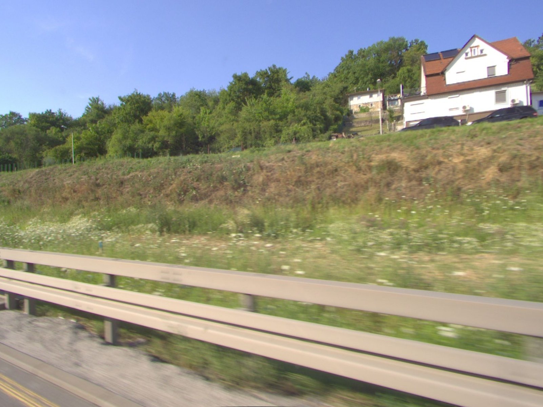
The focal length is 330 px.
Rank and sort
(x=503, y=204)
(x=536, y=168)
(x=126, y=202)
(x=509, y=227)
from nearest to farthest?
(x=509, y=227), (x=503, y=204), (x=536, y=168), (x=126, y=202)

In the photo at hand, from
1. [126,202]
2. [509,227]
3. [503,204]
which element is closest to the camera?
[509,227]

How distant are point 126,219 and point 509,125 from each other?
24.6 m

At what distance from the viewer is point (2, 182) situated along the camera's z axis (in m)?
33.3

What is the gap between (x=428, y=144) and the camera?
20.9 meters

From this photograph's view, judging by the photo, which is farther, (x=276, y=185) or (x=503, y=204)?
(x=276, y=185)

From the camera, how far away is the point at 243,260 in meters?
7.54

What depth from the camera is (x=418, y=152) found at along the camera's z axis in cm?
2019

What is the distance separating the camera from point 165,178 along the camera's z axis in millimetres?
23550

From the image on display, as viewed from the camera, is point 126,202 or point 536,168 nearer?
point 536,168

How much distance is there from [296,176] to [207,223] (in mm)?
6217

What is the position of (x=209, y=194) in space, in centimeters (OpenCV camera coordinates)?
(-391, -53, 2091)

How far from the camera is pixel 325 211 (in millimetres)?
16711

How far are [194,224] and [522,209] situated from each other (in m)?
14.6

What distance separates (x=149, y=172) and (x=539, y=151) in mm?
24447

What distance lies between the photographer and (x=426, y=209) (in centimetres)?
1597

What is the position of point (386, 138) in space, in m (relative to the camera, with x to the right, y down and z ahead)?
(8.30, -4.49, 24.62)

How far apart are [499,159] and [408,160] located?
4.22 metres

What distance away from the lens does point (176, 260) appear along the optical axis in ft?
25.3

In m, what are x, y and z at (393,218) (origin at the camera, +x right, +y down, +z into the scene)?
(4.90, 0.58, 13.69)

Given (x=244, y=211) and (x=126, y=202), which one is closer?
(x=244, y=211)

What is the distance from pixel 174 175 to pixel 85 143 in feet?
118

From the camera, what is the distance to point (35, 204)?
27.2 metres
